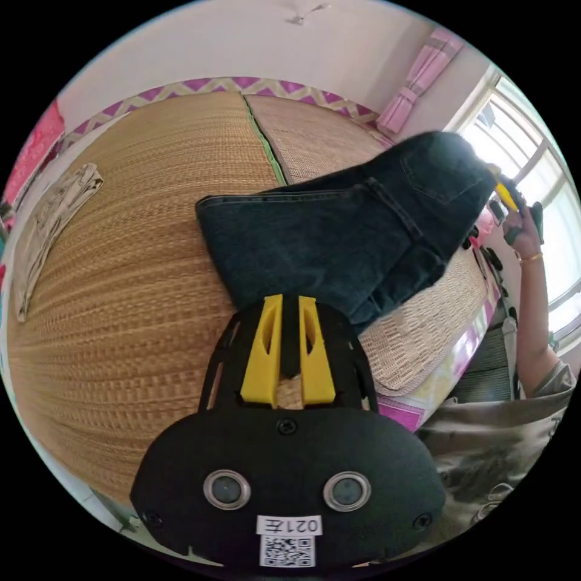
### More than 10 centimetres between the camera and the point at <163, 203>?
yep

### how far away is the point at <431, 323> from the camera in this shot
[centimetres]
about 32.3 centimetres

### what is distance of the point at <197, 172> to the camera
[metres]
about 0.282 metres

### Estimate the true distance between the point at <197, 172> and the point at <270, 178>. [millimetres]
about 166 millimetres

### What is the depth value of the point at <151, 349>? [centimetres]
about 16.2 centimetres

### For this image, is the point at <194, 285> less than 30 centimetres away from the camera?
yep

